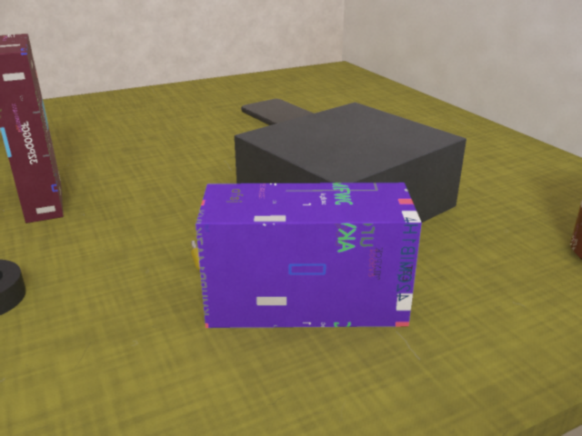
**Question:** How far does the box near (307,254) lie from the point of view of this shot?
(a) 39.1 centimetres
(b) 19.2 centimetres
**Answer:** a

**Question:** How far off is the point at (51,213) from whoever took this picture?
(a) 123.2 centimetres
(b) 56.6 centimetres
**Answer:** b

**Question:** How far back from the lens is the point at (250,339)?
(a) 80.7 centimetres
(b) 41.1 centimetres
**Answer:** b

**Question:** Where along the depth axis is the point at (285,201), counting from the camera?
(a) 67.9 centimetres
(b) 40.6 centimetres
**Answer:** b

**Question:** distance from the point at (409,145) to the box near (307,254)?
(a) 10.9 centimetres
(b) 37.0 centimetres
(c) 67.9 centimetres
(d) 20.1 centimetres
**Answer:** d

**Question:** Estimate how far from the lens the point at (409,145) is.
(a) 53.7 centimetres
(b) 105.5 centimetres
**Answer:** a

